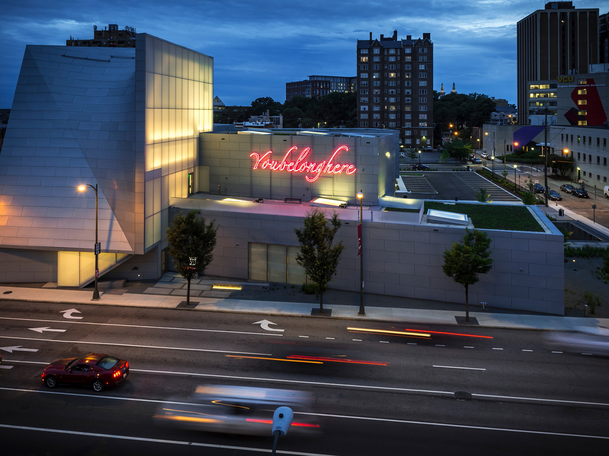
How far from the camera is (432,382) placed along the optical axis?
74.9 feet

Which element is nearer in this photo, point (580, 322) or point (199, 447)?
point (199, 447)

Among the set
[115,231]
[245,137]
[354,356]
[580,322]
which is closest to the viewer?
[354,356]

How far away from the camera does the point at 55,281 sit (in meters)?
38.7

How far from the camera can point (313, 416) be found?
1975cm

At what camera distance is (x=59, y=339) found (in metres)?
27.9

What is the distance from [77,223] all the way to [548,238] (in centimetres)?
3284

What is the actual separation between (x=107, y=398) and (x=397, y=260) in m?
21.1

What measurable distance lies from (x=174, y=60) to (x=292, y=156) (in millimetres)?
12947

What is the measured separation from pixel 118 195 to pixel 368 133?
32.9 metres

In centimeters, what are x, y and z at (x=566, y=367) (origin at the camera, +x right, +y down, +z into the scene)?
(1267, 677, 2438)

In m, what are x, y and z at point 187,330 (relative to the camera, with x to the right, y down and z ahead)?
(-6.86, 6.01, 29.52)

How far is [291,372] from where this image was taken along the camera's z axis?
77.7 ft

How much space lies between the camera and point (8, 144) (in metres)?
39.5

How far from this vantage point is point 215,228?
4004 cm

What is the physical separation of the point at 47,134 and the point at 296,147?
803 inches

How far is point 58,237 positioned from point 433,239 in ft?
89.4

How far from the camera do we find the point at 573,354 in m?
26.0

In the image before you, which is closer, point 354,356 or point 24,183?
point 354,356

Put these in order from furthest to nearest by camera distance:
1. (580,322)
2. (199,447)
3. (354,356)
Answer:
(580,322)
(354,356)
(199,447)

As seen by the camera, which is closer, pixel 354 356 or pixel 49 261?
pixel 354 356

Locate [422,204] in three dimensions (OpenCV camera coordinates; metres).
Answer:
(10.24, -2.09, 43.87)

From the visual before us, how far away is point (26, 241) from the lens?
37.7 meters
